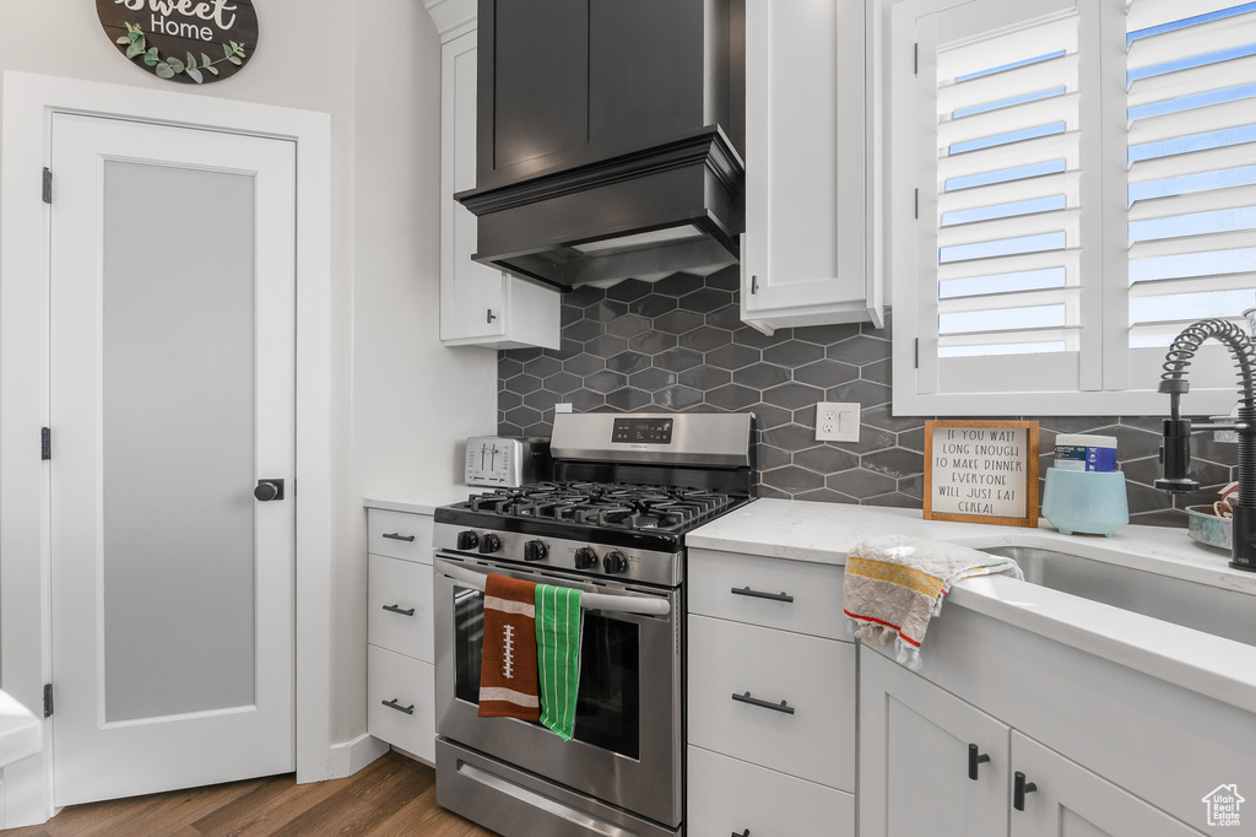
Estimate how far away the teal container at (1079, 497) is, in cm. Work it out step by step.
Edge pixels: (1041, 503), (1127, 503)
True size: about 19.7 cm
Size in pixels = 1127 - 1041 = 86 px
Focal length: about 570 px
Depth = focal length * true size / size in pixels = 570 * 19.7 / 86 = 130.6 cm
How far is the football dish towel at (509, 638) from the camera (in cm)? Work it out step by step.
Edge pixels: (516, 579), (508, 717)
True size: about 37.0 cm
Size in pixels = sqrt((516 - 508)^2 + (717 - 579)^2) = 138 px
Depth = focal length * true size / size in pixels = 570 * 37.0 / 138 = 152.8 cm
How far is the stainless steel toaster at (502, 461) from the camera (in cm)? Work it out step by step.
Edge pixels: (464, 461), (550, 461)
True size: about 33.9 cm
Size in pixels = 550 - 464 = 86 px
Depth = focal length * true size / size in pixels = 570 * 33.9 / 86 = 224.7 cm
